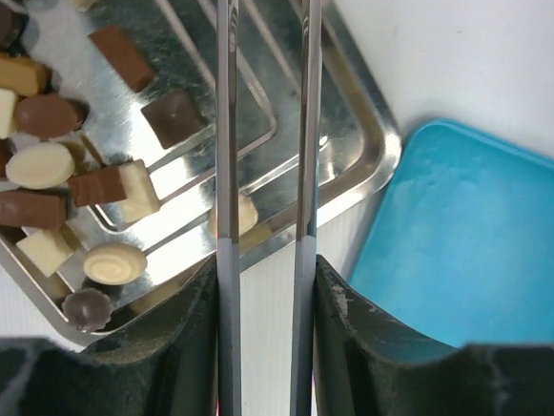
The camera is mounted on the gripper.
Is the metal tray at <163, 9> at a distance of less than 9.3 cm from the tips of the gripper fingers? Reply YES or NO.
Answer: NO.
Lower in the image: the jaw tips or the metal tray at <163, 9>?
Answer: The jaw tips.
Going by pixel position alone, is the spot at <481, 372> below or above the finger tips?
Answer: Below.
